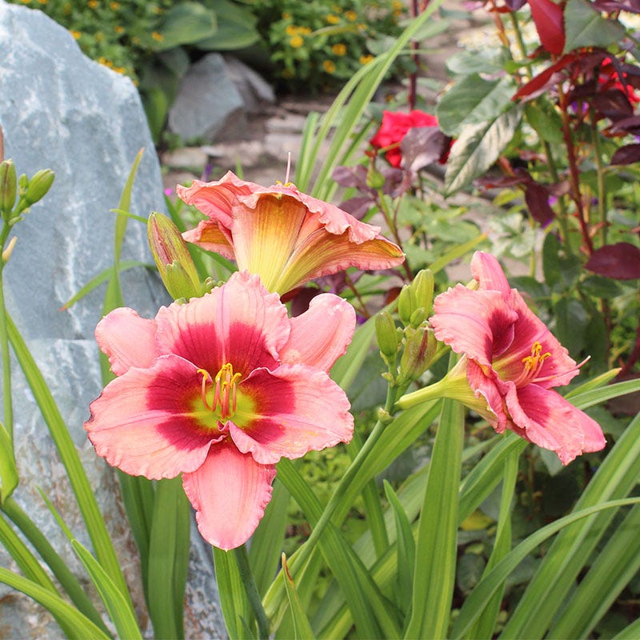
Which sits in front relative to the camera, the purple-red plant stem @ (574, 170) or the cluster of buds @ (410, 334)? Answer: The cluster of buds
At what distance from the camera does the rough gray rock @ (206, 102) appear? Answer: Approximately 225.5 cm
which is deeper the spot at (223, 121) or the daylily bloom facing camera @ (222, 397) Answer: The spot at (223, 121)
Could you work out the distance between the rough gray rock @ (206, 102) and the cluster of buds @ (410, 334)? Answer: Approximately 174.6 cm
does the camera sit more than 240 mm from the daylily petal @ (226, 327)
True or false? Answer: True
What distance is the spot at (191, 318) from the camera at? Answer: Approximately 55.5 cm
